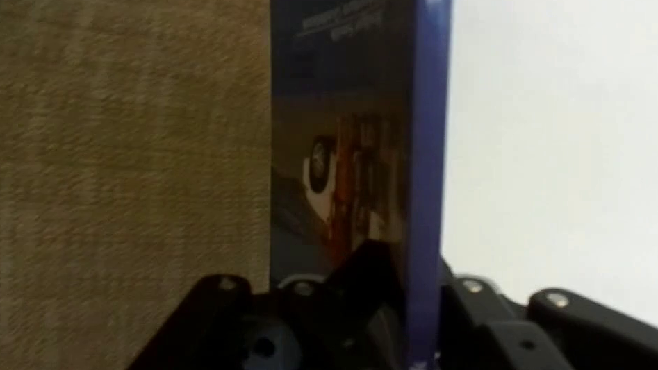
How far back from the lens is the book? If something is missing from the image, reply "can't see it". 11.6cm
